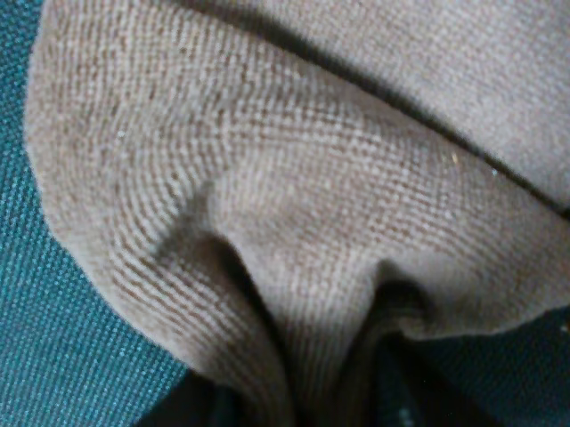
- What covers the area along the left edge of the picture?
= A teal surface with a woven, fabric-like texture covers it.
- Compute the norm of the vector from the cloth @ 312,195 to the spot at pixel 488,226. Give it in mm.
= 29
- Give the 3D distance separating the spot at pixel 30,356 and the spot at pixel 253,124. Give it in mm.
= 113
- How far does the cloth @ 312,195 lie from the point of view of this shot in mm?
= 85
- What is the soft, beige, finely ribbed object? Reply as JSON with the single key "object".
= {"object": "cloth"}
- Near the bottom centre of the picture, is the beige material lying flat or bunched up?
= It is bunched up into folds.
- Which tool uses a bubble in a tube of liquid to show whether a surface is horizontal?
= A spirit level uses a bubble to show whether a surface is horizontal.
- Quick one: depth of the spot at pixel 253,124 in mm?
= 82
